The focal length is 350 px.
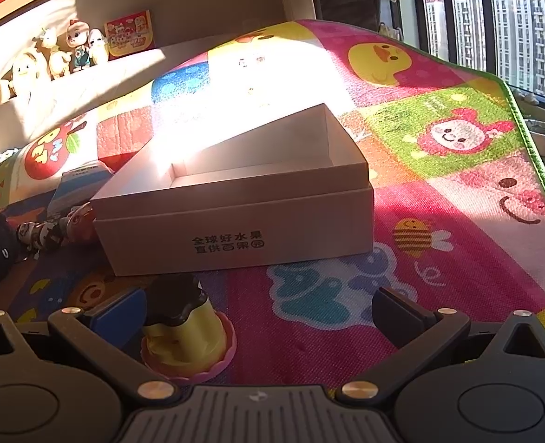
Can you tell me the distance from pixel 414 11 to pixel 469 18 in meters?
1.04

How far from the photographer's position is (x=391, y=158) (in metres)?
0.37

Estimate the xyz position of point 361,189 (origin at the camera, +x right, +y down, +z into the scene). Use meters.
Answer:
(0.056, -0.020, 0.214)

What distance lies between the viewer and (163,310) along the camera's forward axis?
0.15 metres

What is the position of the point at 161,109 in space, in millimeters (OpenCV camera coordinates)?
(-167, -168, 486)

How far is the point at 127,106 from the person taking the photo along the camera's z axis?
1.618 ft

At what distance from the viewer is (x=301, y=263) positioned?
241mm

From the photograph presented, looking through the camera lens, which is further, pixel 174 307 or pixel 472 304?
pixel 472 304

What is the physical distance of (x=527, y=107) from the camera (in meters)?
1.80

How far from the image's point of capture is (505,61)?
2.11 metres

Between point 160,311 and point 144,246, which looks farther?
point 144,246

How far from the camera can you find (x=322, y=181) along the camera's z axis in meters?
0.21

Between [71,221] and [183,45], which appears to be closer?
[71,221]

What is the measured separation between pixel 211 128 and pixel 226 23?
1247 millimetres

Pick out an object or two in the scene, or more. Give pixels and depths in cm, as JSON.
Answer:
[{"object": "open white cardboard box", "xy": [253, 190], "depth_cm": 21.6}]

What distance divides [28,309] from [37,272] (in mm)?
57

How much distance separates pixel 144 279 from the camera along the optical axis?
0.806 ft

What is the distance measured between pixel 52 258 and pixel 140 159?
0.434ft
